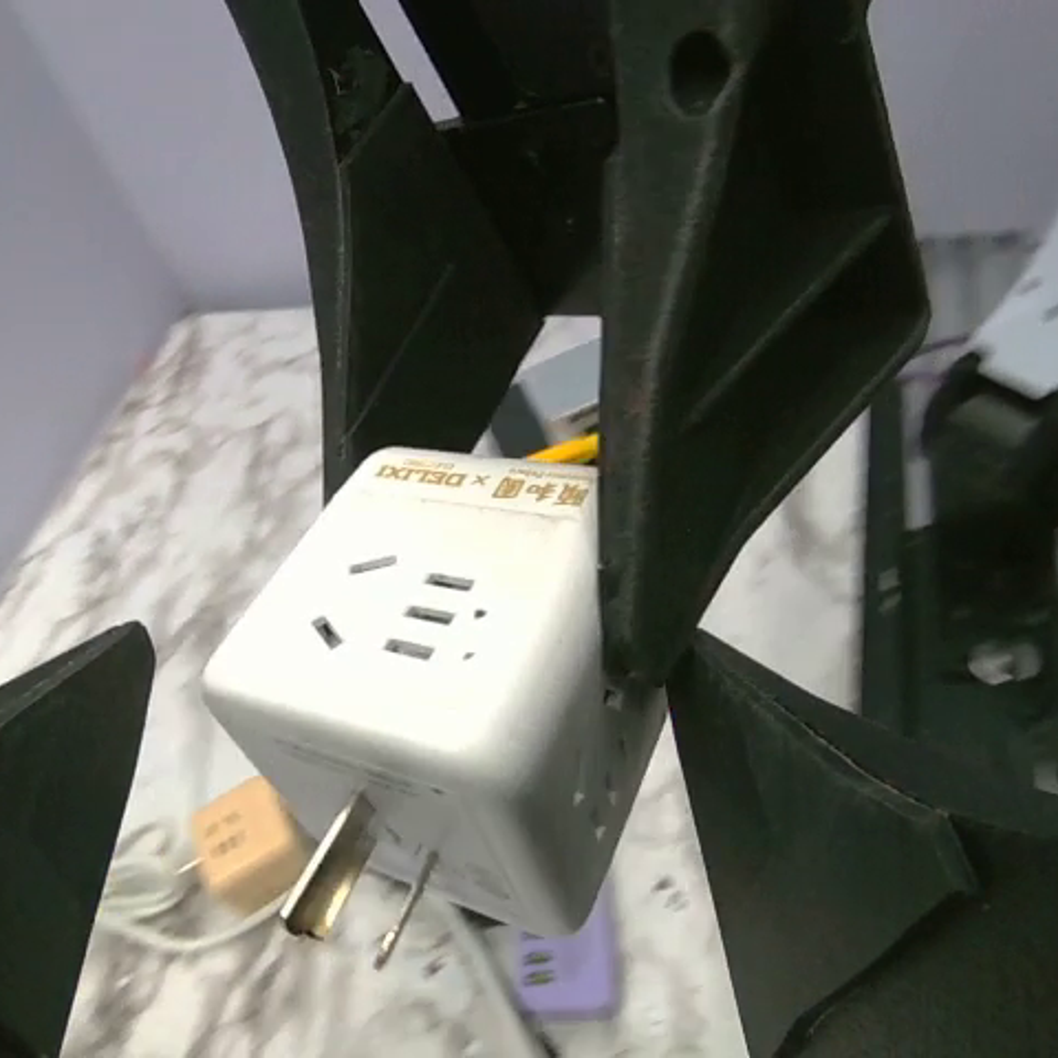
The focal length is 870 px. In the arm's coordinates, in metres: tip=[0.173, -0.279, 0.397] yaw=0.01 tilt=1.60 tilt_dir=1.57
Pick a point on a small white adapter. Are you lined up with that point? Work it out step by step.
Small white adapter: at (411, 677)
Spot straight below the gripper: (406, 649)
Offset right in the picture: about 0.008 m
Offset up in the picture: about -0.018 m
Picture right, in the arm's axes = (cos(yaw), sin(yaw)) = (cos(0.01), sin(0.01)) = (1.000, 0.010)
Picture up, in the arm's axes = (-sin(yaw), cos(yaw)) = (-0.010, 1.000)
Move = offset right * picture right + offset up * picture up = 0.008 * (1.000, 0.010) + (-0.018) * (-0.010, 1.000) = (0.008, -0.018) m
New position = tip + move = (0.173, -0.279) + (0.008, -0.018) = (0.181, -0.297) m
Distance to move = sqrt(0.008^2 + (-0.018)^2) = 0.01970 m
Lined up (within 0.02 m)? 0.01970 < 0.02, so yes
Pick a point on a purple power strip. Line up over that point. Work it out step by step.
Purple power strip: at (567, 975)
Spot straight below the gripper: (406, 649)
Offset right in the picture: about -0.037 m, after correcting for the viewing angle (in raw pixels, the point is right of the landing spot)
Offset up in the picture: about 0.038 m, after correcting for the viewing angle (in raw pixels, the point is below the landing spot)
Picture right, in the arm's axes = (cos(yaw), sin(yaw)) = (cos(0.01), sin(0.01)) = (1.000, 0.010)
Picture up, in the arm's axes = (-sin(yaw), cos(yaw)) = (-0.010, 1.000)
Move = offset right * picture right + offset up * picture up = -0.037 * (1.000, 0.010) + 0.038 * (-0.010, 1.000) = (-0.037, 0.038) m
New position = tip + move = (0.173, -0.279) + (-0.037, 0.038) = (0.136, -0.241) m
Distance to move = sqrt((-0.037)^2 + 0.038^2) = 0.053 m
Lined up before moving (within 0.02 m)? 0.053 >= 0.02, so no
